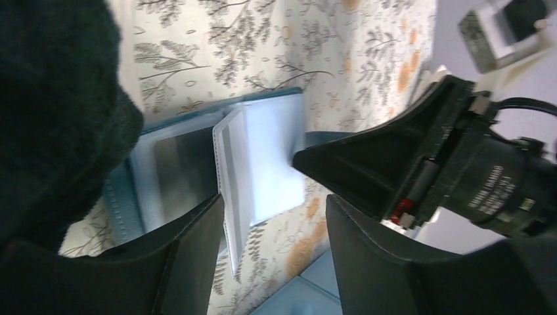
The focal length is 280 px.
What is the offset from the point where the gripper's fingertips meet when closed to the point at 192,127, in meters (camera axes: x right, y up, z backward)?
(-0.049, 0.038, -0.015)

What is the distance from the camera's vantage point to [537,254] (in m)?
0.033

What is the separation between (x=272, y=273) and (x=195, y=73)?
0.634 feet

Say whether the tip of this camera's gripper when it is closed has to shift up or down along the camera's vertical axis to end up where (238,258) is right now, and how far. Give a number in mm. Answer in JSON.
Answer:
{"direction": "down", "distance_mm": 53}

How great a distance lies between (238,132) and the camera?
0.611ft

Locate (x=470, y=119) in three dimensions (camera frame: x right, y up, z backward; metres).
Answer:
(0.112, 0.024, -0.164)

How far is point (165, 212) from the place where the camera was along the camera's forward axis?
16.2 centimetres

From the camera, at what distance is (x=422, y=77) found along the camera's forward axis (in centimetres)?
44.1

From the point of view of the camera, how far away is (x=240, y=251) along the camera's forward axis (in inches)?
8.29

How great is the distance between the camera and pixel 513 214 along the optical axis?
0.552 feet

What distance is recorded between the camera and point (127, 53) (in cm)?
13.2

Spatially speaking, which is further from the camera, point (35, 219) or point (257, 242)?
point (257, 242)

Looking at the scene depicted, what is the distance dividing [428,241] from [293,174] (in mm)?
680

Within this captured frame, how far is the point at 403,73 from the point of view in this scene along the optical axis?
1.268 feet

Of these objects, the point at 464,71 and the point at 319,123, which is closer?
the point at 319,123

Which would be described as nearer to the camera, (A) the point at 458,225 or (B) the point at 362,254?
(B) the point at 362,254

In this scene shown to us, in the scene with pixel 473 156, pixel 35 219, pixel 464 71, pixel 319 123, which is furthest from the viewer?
pixel 464 71

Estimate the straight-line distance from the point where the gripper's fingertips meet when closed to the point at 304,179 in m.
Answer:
0.105

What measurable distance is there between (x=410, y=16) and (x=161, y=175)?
364 millimetres

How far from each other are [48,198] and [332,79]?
23.1cm

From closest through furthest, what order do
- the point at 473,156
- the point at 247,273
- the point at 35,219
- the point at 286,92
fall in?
the point at 35,219, the point at 473,156, the point at 286,92, the point at 247,273

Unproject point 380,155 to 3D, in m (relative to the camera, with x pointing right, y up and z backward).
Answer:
(0.069, 0.003, -0.193)

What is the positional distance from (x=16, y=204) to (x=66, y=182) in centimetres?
1.3

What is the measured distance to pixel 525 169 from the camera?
16.6 centimetres

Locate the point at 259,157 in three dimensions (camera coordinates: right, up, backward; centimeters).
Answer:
(-1.5, 0.2, -20.7)

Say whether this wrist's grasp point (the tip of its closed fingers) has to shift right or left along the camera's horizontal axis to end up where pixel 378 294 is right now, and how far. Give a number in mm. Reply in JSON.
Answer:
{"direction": "right", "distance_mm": 28}

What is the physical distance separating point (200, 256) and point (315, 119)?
18.2 cm
